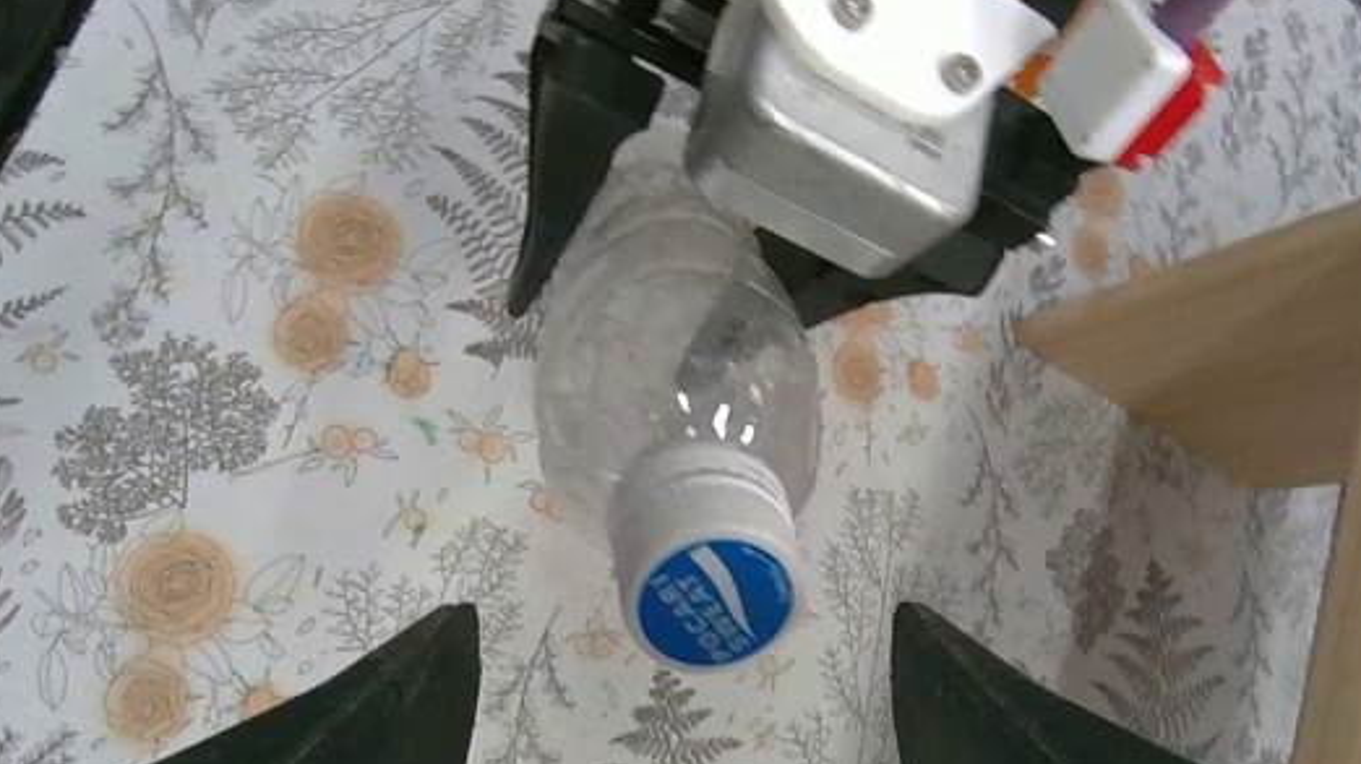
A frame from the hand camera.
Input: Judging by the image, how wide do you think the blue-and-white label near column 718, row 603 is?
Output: Roughly 0.024m.
